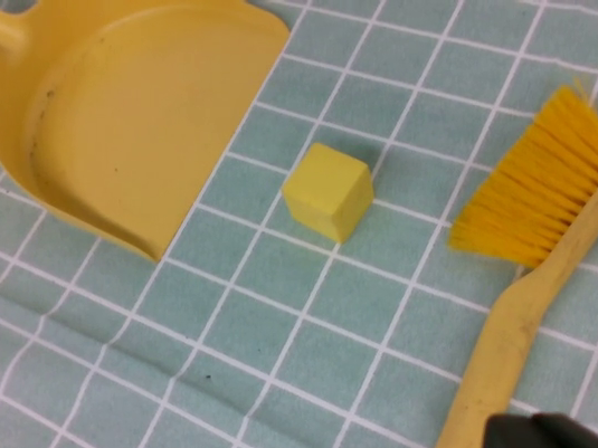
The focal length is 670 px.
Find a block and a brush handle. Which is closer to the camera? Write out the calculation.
Block: at (330, 190), depth ~ 35.2 cm
Brush handle: at (490, 370), depth ~ 31.5 cm
Depths: 31.5 < 35.2
Closer: brush handle
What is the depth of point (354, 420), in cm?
33.9
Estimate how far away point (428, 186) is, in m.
0.377
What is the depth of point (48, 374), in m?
0.387
